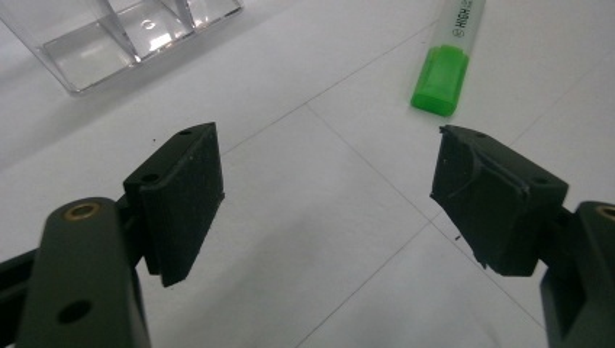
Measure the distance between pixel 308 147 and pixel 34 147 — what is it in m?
0.144

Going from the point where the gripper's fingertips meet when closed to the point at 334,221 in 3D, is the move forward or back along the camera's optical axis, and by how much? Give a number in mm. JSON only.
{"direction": "forward", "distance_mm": 38}

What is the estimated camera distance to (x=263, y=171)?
0.520ft

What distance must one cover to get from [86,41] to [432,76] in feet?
0.722

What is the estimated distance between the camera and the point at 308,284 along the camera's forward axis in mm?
132

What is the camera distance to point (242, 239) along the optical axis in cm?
14.1

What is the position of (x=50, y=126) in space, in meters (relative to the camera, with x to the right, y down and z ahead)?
(-0.141, -0.026, 0.171)

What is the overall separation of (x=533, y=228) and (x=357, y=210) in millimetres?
80

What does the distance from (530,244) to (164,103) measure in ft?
0.593

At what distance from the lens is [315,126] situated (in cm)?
17.2

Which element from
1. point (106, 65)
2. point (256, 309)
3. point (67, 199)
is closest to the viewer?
point (256, 309)

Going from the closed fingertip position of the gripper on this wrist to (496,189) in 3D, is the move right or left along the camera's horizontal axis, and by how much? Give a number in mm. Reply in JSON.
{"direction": "right", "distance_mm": 43}

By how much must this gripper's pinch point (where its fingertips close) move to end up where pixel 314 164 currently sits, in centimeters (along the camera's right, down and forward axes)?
(-0.1, 0.0, 5.3)

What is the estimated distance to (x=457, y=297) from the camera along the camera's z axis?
13.0cm

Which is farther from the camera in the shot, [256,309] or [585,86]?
[585,86]

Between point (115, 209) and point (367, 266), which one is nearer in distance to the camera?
point (115, 209)

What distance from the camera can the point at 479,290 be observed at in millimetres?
131

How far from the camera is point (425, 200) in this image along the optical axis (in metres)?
0.151

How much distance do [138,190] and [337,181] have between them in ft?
0.323

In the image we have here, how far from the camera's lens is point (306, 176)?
157 mm

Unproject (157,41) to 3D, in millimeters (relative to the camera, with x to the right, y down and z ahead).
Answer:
(-99, -88, 206)

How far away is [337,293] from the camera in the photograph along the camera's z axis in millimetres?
130

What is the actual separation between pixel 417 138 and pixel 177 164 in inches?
5.06

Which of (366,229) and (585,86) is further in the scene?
(585,86)

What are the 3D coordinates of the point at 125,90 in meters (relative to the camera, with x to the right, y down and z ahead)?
(-0.108, -0.049, 0.185)

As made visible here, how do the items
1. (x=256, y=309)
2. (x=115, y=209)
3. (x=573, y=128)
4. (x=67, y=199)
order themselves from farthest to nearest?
(x=573, y=128) > (x=67, y=199) > (x=256, y=309) > (x=115, y=209)

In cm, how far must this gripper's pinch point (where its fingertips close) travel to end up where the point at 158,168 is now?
5.1
